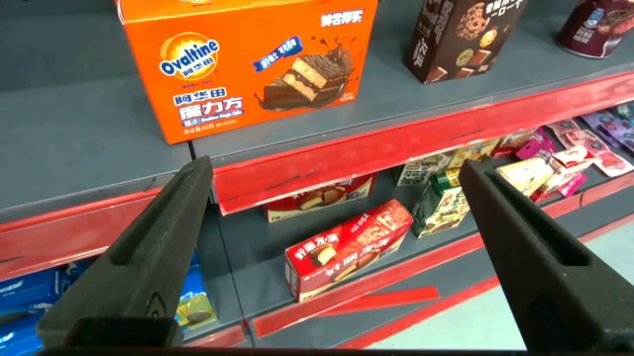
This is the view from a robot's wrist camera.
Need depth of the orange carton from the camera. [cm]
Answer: 23.2
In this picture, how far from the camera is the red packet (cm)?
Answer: 52.6
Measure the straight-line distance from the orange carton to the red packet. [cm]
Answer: 36.7
